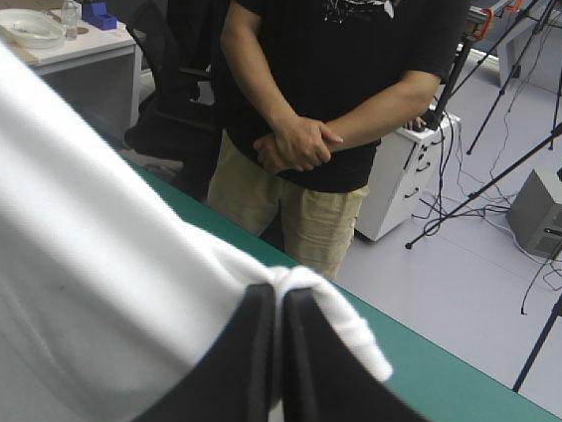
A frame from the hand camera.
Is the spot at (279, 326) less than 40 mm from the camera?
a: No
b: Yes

a: No

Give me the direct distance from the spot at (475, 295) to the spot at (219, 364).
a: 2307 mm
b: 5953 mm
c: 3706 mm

a: 2307 mm

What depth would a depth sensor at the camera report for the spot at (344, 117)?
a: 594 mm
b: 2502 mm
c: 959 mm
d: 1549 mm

c: 959 mm

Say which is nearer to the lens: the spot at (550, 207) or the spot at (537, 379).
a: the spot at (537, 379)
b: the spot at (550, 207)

a: the spot at (537, 379)

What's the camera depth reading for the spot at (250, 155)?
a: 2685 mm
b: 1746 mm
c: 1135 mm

c: 1135 mm

